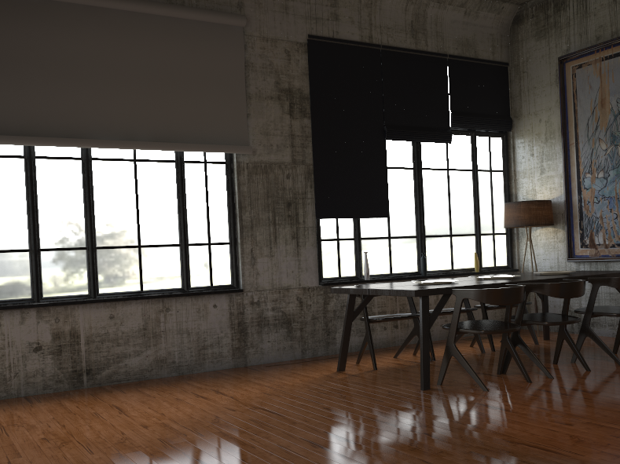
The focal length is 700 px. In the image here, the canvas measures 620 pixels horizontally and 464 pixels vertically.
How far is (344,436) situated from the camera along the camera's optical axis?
521cm

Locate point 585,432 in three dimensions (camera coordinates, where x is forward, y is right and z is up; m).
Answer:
(4.96, 2.02, -1.46)

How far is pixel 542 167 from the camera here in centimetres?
1097

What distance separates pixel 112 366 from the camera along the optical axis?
320 inches

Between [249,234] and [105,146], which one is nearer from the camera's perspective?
[105,146]

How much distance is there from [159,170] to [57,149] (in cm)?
119

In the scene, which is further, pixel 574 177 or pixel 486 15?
pixel 486 15

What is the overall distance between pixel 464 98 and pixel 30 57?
6.34 m

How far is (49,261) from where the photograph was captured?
7.96m

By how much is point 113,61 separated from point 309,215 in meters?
3.12

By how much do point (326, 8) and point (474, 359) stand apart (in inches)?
205

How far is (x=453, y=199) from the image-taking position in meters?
10.9

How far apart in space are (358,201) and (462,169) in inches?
83.4

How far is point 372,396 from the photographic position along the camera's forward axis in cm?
662

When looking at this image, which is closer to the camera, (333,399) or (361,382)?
(333,399)

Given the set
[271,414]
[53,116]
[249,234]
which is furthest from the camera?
[249,234]

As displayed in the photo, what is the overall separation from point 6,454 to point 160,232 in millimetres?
3766

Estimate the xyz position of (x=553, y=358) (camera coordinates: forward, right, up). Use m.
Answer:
(8.29, 2.96, -1.53)

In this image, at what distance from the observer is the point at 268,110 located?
930 centimetres

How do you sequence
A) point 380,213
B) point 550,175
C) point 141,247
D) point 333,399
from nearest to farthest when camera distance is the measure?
point 333,399
point 141,247
point 380,213
point 550,175

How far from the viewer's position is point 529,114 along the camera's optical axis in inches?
441

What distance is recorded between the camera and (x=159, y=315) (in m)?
8.43

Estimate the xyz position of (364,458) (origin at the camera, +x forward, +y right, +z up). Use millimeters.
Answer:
(4638, 366, -1532)
